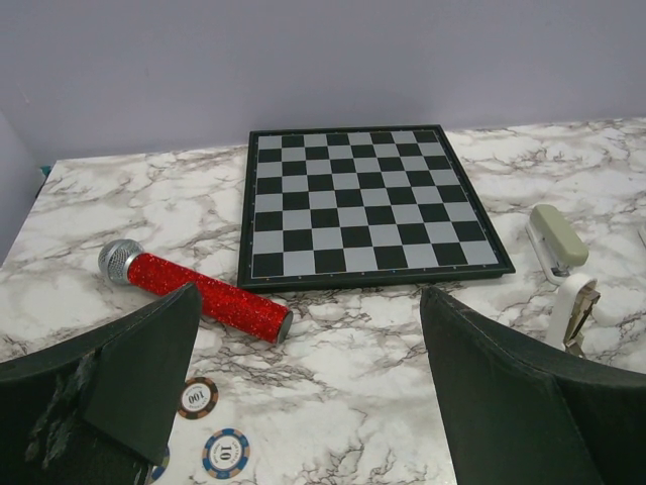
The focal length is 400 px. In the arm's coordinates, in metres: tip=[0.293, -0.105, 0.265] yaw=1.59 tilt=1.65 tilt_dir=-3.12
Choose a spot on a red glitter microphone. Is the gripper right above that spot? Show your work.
Red glitter microphone: pixel (238, 308)
Going straight down, the gripper lands at: (312, 480)
Offset right in the image ≈ -0.077 m
Offset up in the image ≈ 0.145 m
Image right, in the arm's axes = (cos(yaw), sin(yaw)) = (cos(1.59), sin(1.59)) = (-0.019, 1.000)
Image up, in the arm's axes = (-sin(yaw), cos(yaw)) = (-1.000, -0.019)
Move = offset right · image right + offset up · image up = -0.077 · (-0.019, 1.000) + 0.145 · (-1.000, -0.019) = (-0.144, -0.080) m
Target = tip + move = (0.293, -0.105) + (-0.144, -0.080) = (0.149, -0.185) m
Distance to move = √((-0.144)² + (-0.080)²) = 0.165 m
Lined up (within 0.02 m)? 0.165 ≥ 0.02, so no
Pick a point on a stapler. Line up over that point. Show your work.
Stapler: pixel (561, 252)
Going straight down, the gripper lands at: (312, 480)
Offset right in the image ≈ 0.275 m
Offset up in the image ≈ 0.213 m
Image right, in the arm's axes = (cos(yaw), sin(yaw)) = (cos(1.59), sin(1.59)) = (-0.019, 1.000)
Image up, in the arm's axes = (-sin(yaw), cos(yaw)) = (-1.000, -0.019)
Move = offset right · image right + offset up · image up = 0.275 · (-0.019, 1.000) + 0.213 · (-1.000, -0.019) = (-0.218, 0.271) m
Target = tip + move = (0.293, -0.105) + (-0.218, 0.271) = (0.075, 0.166) m
Distance to move = √((-0.218)² + 0.271²) = 0.348 m
Lined up before the move (within 0.02 m)? 0.348 ≥ 0.02, so no
